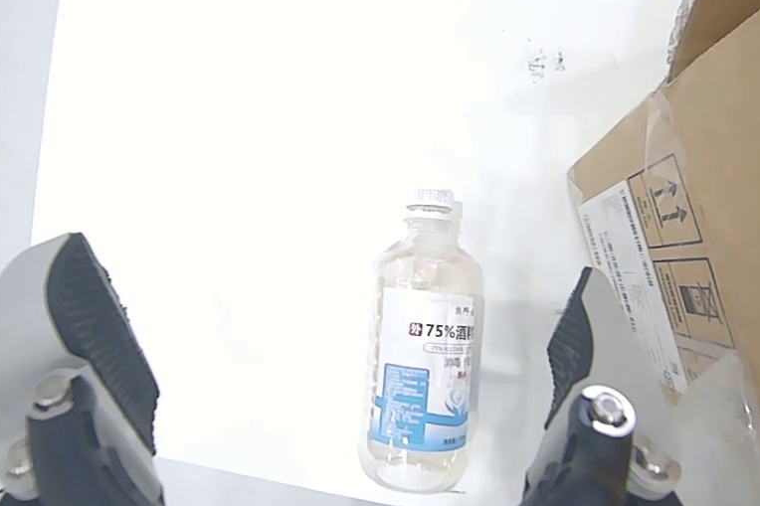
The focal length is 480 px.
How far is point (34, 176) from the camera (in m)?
1.13
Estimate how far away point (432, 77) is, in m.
0.34
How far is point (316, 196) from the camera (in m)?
0.35
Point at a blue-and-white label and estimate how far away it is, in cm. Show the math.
Location: (427, 330)
Opposite edges: (416, 450), (431, 292)
Size in pixels = sqrt((431 - 416)^2 + (450 - 292)^2) = 159 px
Real size ≈ 8.9 cm
Distance from the camera = focal length * real size / size in pixels = 480 * 8.9 / 159 = 26.9 cm
